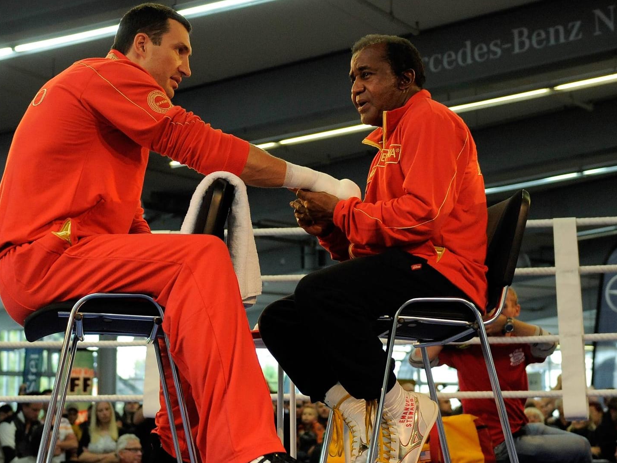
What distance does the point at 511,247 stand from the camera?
1.89m

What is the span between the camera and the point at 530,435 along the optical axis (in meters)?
3.31

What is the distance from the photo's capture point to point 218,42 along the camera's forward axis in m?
6.77

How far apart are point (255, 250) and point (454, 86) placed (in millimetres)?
4447

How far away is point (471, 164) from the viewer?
194cm

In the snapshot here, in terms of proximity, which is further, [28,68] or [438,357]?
[28,68]

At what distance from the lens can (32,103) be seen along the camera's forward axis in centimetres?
183

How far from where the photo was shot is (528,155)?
27.4 feet

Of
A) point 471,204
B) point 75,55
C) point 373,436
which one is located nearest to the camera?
point 373,436

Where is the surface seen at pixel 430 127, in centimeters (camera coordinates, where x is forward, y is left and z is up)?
(183, -27, 23)

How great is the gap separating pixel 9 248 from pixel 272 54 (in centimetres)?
548

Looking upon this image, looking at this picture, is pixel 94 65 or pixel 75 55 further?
pixel 75 55

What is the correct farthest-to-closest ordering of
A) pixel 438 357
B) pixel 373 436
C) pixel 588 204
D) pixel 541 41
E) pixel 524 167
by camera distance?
pixel 588 204 > pixel 524 167 > pixel 541 41 > pixel 438 357 > pixel 373 436

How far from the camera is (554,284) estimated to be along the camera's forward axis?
677 inches

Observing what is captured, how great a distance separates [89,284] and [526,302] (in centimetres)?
1914

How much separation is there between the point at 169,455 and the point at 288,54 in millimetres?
5115

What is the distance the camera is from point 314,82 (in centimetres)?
688

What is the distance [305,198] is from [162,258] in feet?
1.56

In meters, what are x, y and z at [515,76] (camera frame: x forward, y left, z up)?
(5.88, -1.48, 1.11)

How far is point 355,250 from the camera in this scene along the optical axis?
6.57 ft

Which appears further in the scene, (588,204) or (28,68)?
(588,204)

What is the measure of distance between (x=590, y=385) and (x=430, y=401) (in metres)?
10.3

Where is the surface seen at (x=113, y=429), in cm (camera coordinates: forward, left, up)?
(776, 185, -189)
